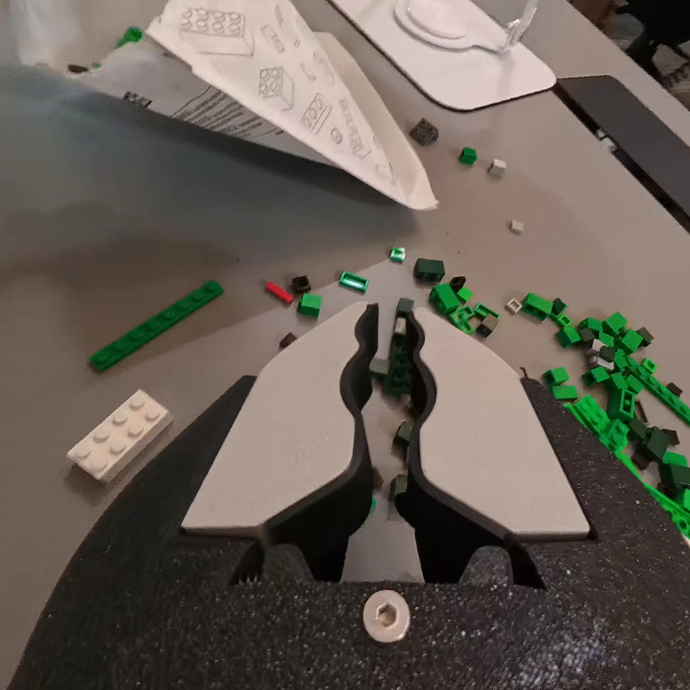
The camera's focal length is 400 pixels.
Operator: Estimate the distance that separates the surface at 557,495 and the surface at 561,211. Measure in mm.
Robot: 288mm.
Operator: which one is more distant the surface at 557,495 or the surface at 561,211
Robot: The surface at 561,211.
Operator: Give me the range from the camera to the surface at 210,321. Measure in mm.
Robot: 205mm.
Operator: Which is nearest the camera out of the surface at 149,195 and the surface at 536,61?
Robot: The surface at 149,195.
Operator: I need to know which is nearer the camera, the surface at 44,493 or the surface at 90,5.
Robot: The surface at 44,493.
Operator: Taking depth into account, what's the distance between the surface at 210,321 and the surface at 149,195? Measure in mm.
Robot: 89mm.
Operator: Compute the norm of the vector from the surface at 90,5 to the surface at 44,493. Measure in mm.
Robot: 216mm.
